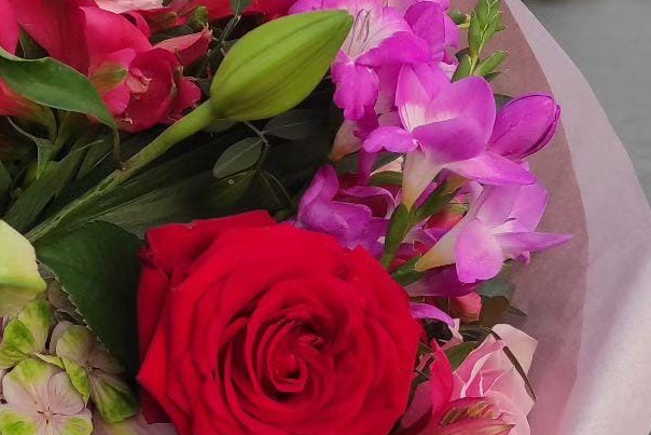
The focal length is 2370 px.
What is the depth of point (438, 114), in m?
0.650
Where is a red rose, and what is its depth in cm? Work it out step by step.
Position in the image: (275, 349)
Opposite edges: (146, 252), (386, 434)
Size in pixels = √((386 - 146)² + (434 - 252)²) = 301 px
True size ≈ 7.9 cm
Distance = focal length · true size / size in pixels = 2370 · 7.9 / 301 = 62.2 cm
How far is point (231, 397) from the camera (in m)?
0.619
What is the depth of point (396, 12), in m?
0.677
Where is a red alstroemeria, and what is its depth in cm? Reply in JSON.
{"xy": [111, 53], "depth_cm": 64.4}
